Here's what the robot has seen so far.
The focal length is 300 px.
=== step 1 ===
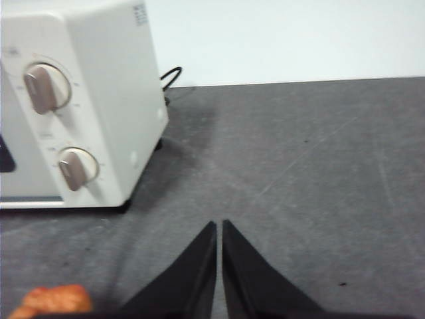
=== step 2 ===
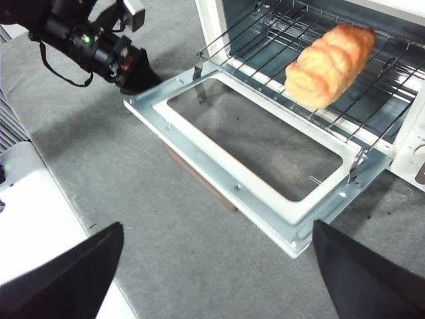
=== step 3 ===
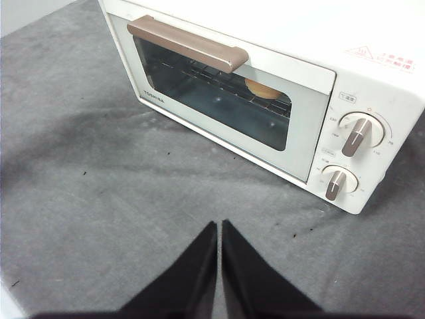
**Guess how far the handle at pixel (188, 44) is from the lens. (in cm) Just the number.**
28.5

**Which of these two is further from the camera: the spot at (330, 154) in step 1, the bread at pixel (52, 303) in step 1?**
spot at (330, 154) in step 1

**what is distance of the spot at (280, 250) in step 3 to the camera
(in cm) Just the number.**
35.2

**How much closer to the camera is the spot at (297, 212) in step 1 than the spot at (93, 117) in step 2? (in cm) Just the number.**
18.1

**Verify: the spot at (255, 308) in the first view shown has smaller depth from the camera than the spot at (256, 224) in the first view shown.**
yes

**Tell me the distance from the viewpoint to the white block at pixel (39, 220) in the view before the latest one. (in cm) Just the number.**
40.4

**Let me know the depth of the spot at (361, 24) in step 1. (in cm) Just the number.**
61.0

